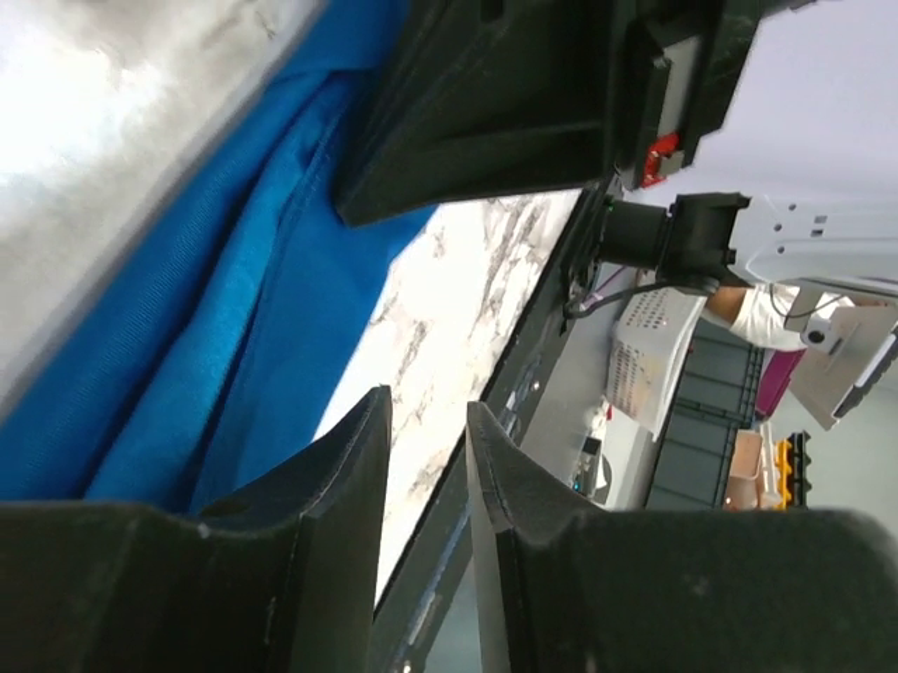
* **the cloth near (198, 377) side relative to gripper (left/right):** left
